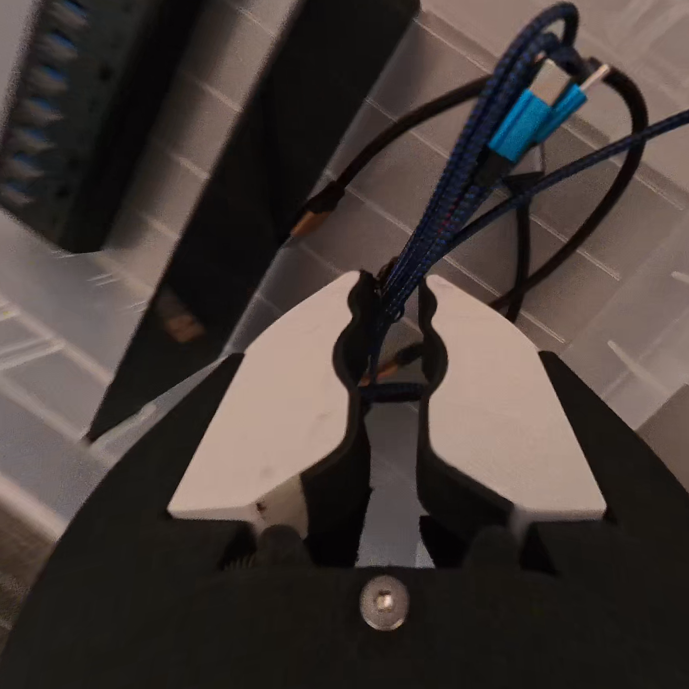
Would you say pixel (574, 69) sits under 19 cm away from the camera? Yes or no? yes
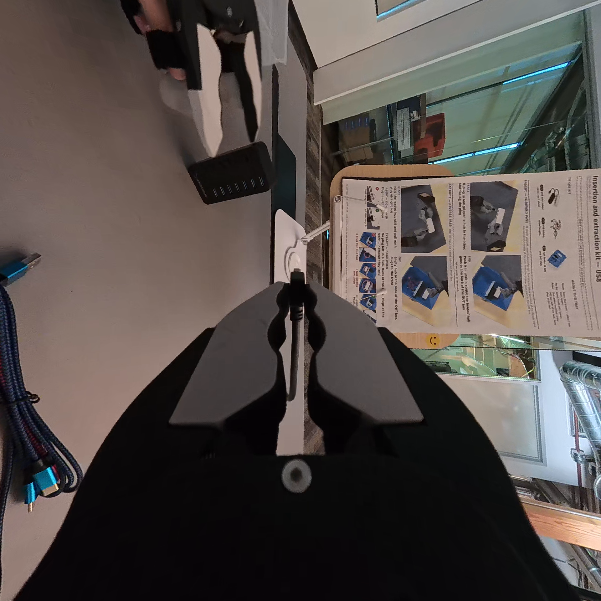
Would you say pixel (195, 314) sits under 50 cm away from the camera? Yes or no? yes
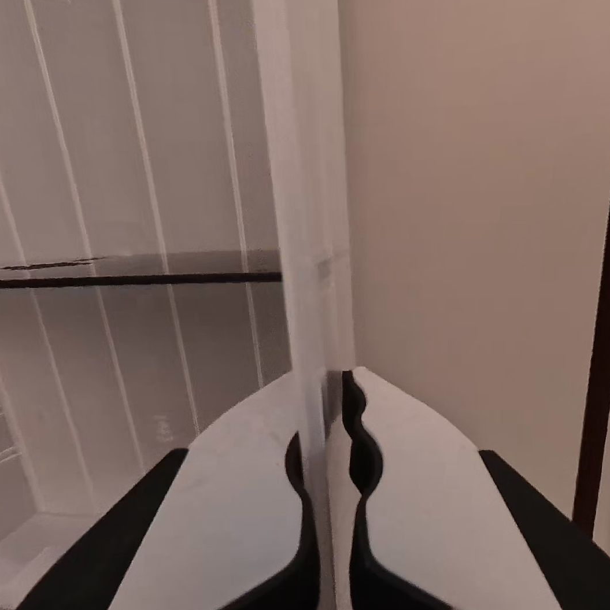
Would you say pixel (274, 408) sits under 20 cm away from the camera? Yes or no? yes
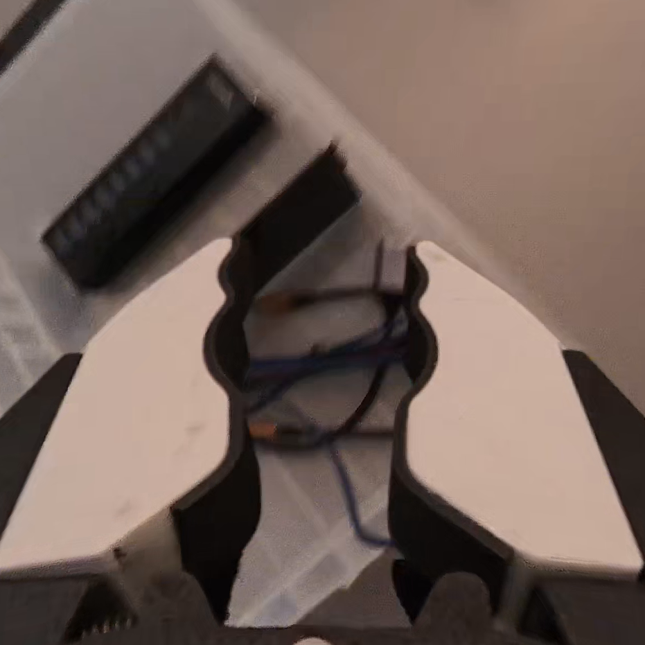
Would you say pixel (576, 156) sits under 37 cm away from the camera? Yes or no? yes
